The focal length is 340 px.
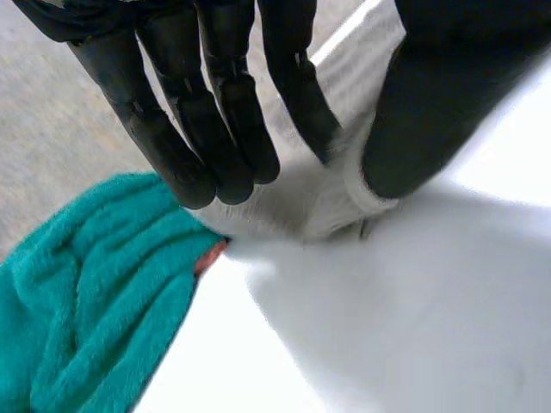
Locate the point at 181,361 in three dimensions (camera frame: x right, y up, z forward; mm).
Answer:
(-49, -79, 175)

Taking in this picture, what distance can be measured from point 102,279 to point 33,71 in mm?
434

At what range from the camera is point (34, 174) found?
52.4cm

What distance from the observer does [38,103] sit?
507mm

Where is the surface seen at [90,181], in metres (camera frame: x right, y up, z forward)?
(-0.306, 0.047, 0.554)

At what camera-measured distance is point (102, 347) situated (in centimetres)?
21.4

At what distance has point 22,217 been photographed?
0.53 meters

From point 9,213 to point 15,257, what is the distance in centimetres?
32.8

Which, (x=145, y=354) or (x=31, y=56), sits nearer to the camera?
(x=145, y=354)

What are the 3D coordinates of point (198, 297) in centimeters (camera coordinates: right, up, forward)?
(-4.9, -5.5, 21.1)

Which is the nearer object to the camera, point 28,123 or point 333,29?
point 28,123

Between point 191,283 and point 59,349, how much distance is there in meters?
0.10

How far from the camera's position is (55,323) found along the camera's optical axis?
23.2cm

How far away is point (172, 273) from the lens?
22.7 centimetres

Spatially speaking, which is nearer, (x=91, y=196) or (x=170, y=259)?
(x=170, y=259)

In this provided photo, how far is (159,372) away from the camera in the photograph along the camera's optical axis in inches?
7.15

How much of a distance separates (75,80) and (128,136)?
0.11 metres

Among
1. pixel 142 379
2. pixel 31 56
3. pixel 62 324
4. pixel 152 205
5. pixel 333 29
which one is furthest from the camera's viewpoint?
pixel 333 29

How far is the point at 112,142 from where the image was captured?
554mm

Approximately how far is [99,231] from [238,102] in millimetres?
184

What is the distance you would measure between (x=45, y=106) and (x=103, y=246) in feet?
1.27

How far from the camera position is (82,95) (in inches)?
20.68

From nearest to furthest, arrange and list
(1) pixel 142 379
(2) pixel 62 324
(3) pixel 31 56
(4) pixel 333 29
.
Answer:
1. (1) pixel 142 379
2. (2) pixel 62 324
3. (3) pixel 31 56
4. (4) pixel 333 29
